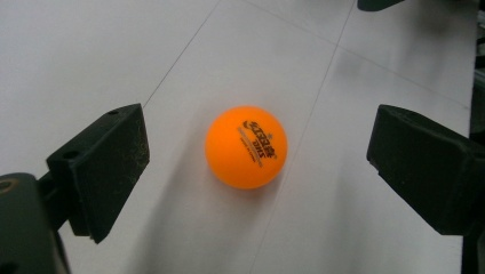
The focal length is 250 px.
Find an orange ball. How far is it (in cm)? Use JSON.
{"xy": [246, 146], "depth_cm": 10.3}
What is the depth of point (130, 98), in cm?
14.4
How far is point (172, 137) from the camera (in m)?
0.139
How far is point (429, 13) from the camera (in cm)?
21.5
